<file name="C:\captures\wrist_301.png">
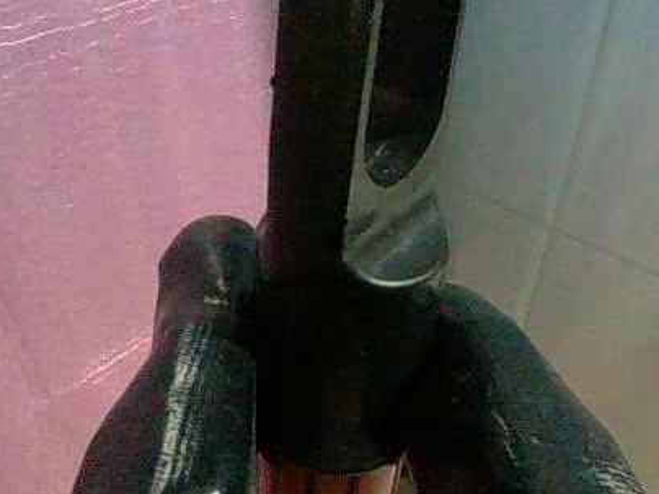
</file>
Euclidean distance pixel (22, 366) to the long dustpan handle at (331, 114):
25 cm
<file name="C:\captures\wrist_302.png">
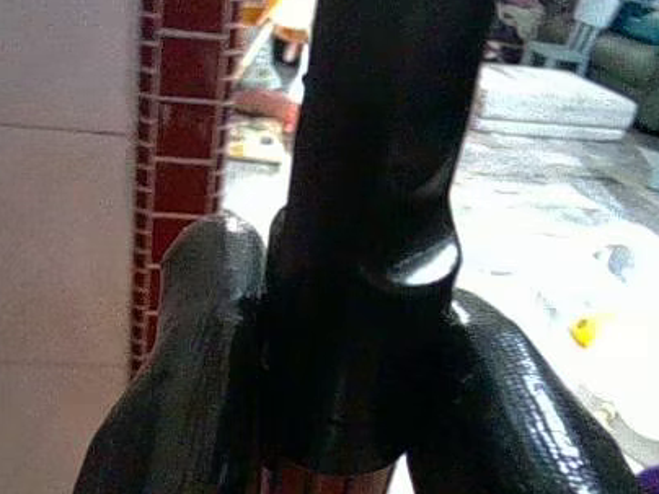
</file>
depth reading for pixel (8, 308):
57 cm
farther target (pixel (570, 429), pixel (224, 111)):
pixel (224, 111)
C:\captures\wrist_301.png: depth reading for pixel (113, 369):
30 cm
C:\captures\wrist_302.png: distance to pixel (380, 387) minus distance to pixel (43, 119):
-41 cm
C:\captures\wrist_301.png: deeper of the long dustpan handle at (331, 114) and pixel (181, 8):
pixel (181, 8)
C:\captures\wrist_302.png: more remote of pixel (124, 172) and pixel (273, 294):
pixel (124, 172)
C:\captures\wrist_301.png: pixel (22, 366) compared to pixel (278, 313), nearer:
pixel (278, 313)
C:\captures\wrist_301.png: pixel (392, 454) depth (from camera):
8 cm
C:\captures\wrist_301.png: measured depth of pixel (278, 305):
7 cm
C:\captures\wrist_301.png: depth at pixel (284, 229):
7 cm
